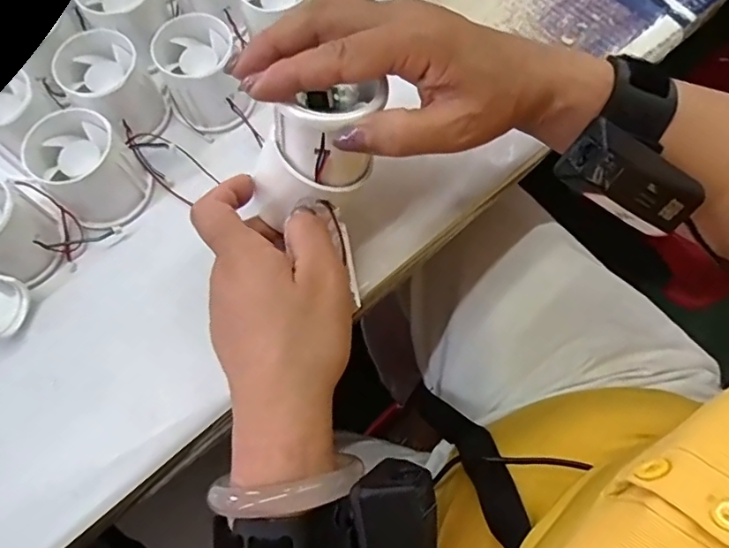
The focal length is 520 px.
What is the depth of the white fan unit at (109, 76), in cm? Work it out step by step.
Endpoints: (78, 32), (138, 132)
Actual span ≈ 7.5 cm
Apparent span = √((138 - 78)² + (132 - 32)²) = 117 px
Distance = focal length · actual span / apparent span = 520 · 7.5 / 117 = 33.3 cm
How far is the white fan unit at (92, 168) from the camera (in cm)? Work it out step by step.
Endpoints: (39, 120), (133, 218)
Actual span ≈ 8.4 cm
Apparent span = √((133 - 39)² + (218 - 120)²) = 136 px
Distance = focal length · actual span / apparent span = 520 · 8.4 / 136 = 32.1 cm
